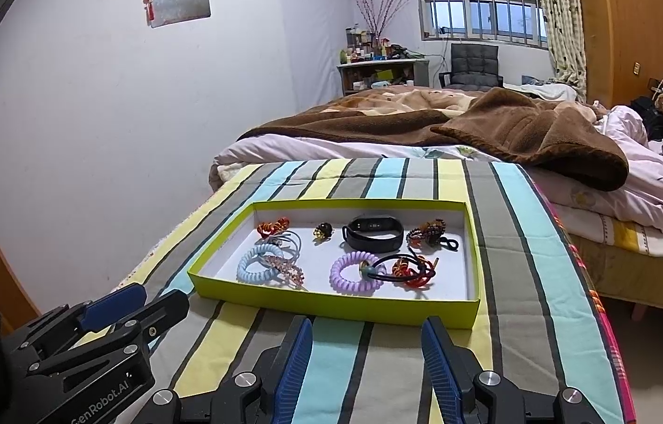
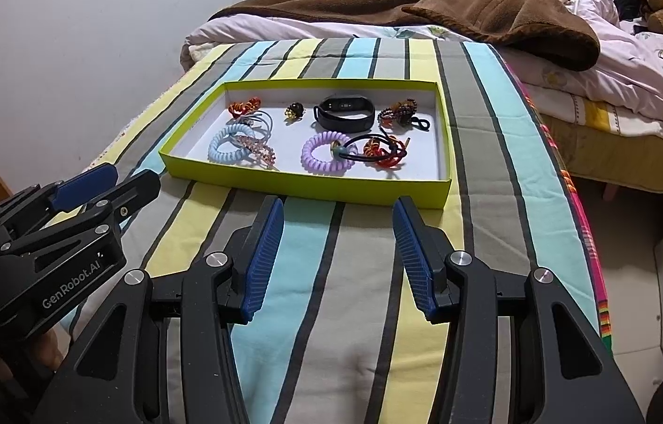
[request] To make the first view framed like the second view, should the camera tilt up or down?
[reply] down
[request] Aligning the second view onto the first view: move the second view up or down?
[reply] down
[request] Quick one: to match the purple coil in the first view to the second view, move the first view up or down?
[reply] up
